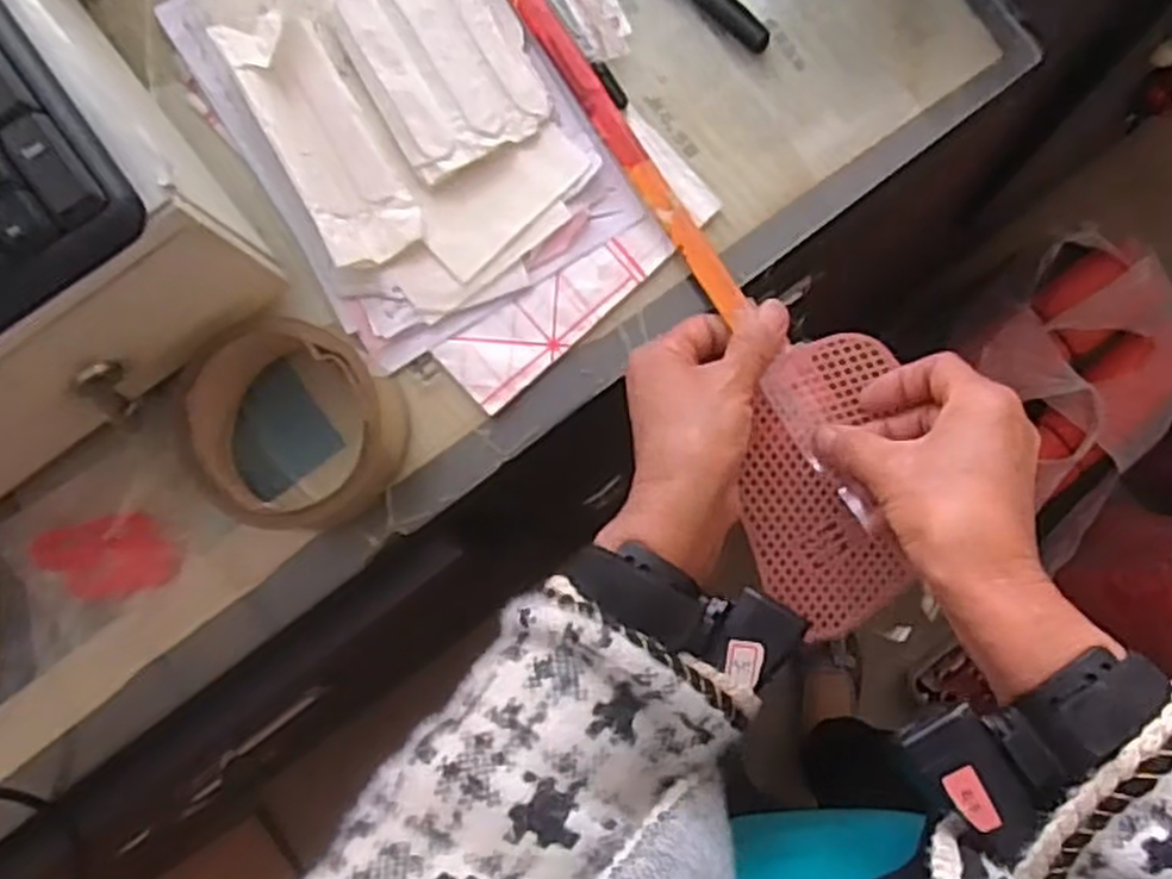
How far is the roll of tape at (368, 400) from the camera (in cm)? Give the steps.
Endpoints: (183, 422), (410, 422)
Actual size ≈ 10.3 cm
Size in the image = 410 - 183 = 227 px
Focal length ≈ 900 px
Depth = focal length × actual size / size in the image = 900 × 10.3 / 227 = 40.8 cm
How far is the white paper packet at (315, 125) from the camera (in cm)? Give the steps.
Endpoints: (260, 18), (394, 260)
Actual size ≈ 12.8 cm
Size in the image = √((394 - 260)² + (260 - 18)²) = 277 px
Depth = focal length × actual size / size in the image = 900 × 12.8 / 277 = 41.6 cm
